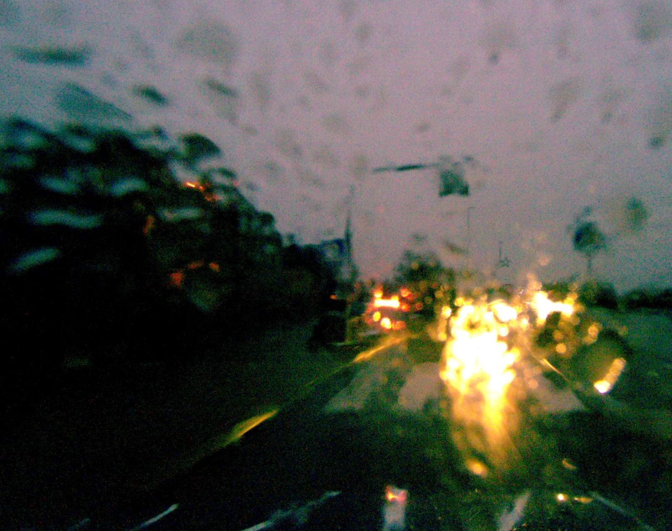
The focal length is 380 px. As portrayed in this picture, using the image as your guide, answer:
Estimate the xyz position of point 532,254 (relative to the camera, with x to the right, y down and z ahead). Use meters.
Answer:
(5.22, -0.31, 9.34)

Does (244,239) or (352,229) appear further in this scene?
(244,239)

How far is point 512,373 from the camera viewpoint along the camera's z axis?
24.4 feet

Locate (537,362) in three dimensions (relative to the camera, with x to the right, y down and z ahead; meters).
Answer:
(4.96, 2.37, 8.47)

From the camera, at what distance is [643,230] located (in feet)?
26.3

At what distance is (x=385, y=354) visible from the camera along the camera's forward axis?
11.5 metres

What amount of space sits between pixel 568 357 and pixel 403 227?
257 inches

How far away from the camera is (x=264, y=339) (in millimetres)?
15780

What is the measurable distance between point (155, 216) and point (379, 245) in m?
17.4

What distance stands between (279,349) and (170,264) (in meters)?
14.4

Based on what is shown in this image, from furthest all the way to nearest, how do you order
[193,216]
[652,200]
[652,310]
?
[652,310] > [193,216] > [652,200]

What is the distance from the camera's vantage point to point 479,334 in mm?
17878

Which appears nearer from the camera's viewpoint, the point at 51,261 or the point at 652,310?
the point at 51,261

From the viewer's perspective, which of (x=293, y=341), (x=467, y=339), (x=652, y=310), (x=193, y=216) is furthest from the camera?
(x=652, y=310)

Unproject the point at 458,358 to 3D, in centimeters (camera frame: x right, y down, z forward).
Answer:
(343, 258, 993)

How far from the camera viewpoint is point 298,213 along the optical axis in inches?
476

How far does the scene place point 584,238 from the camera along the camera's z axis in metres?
8.81

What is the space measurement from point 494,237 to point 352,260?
33.5 m

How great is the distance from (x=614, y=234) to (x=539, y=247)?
1.76 meters

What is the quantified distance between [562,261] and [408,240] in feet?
16.4

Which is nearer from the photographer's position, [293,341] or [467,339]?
[293,341]

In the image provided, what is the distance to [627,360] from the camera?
7.60 meters

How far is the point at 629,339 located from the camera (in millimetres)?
7988
